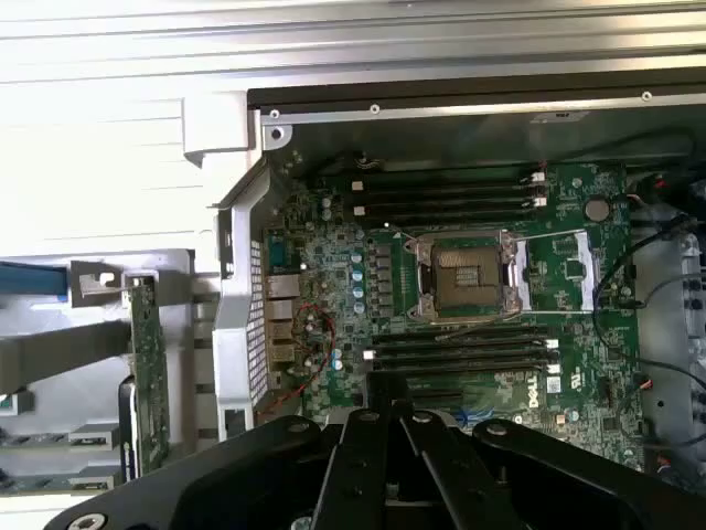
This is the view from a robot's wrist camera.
- Between point (444, 320) and the ram at (148, 364), how far is it (centimeters)? Number only.
= 23.4
- Judge whether point (444, 320) lies more than 70 centimeters away from the camera. Write 1 for yes and 0 for no.
= 0
- Is the ram at (148, 364) more distant from the camera than 22 centimeters? Write 1 for yes and 0 for no.
= 1
